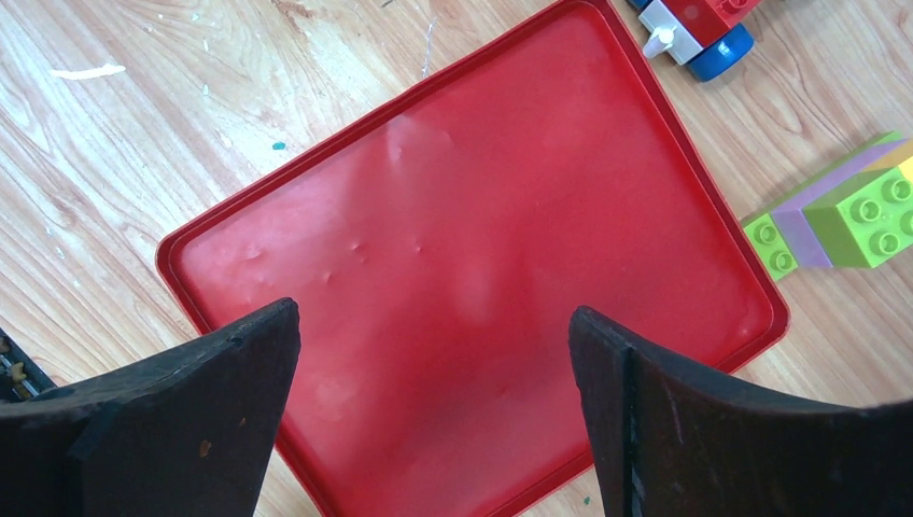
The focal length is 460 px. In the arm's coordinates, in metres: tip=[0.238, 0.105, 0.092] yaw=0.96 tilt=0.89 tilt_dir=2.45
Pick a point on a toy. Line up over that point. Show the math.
Toy: at (696, 29)
Going straight down, the gripper lands at: (426, 295)
Offset right in the image ≈ 0.119 m
Offset up in the image ≈ 0.118 m
Image right, in the arm's axes = (cos(yaw), sin(yaw)) = (cos(0.96), sin(0.96)) = (0.574, 0.819)
Image up, in the arm's axes = (-sin(yaw), cos(yaw)) = (-0.819, 0.574)
Move = offset right · image right + offset up · image up = 0.119 · (0.574, 0.819) + 0.118 · (-0.819, 0.574) = (-0.028, 0.165) m
New position = tip + move = (0.238, 0.105) + (-0.028, 0.165) = (0.210, 0.270) m
Distance to move = √((-0.028)² + 0.165²) = 0.167 m
Lined up already (within 0.02 m)? 0.167 ≥ 0.02, so no
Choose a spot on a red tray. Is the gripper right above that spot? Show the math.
Red tray: at (511, 201)
Going straight down, the gripper lands at: (426, 295)
Offset right in the image ≈ 0.043 m
Offset up in the image ≈ 0.046 m
Image right, in the arm's axes = (cos(yaw), sin(yaw)) = (cos(0.96), sin(0.96)) = (0.574, 0.819)
Image up, in the arm's axes = (-sin(yaw), cos(yaw)) = (-0.819, 0.574)
Move = offset right · image right + offset up · image up = 0.043 · (0.574, 0.819) + 0.046 · (-0.819, 0.574) = (-0.013, 0.062) m
New position = tip + move = (0.238, 0.105) + (-0.013, 0.062) = (0.225, 0.167) m
Distance to move = √((-0.013)² + 0.062²) = 0.063 m
Lined up (within 0.02 m)? 0.063 ≥ 0.02, so no
